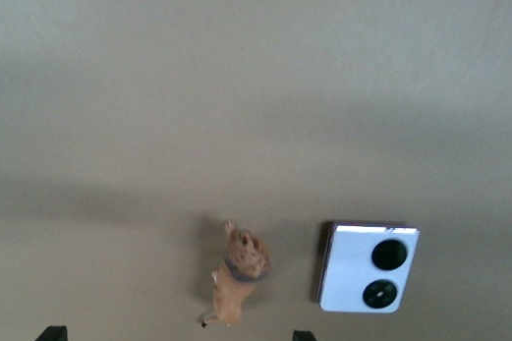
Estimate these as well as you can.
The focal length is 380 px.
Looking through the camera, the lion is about 27cm away.
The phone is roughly 7cm across.
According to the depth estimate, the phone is 32cm from the camera.
